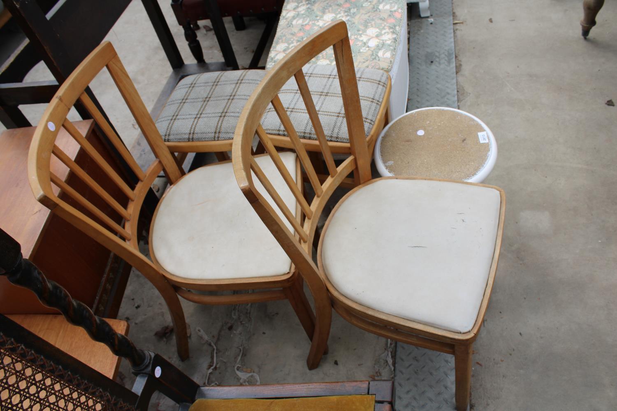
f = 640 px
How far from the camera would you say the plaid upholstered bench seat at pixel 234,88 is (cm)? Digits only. 166.8
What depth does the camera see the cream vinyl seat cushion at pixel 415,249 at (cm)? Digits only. 126.4
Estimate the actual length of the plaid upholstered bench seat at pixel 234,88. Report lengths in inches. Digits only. 22.1
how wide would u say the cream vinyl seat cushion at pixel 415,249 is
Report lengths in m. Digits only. 0.341
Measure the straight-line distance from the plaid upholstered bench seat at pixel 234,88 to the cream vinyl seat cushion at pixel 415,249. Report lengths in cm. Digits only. 69.3
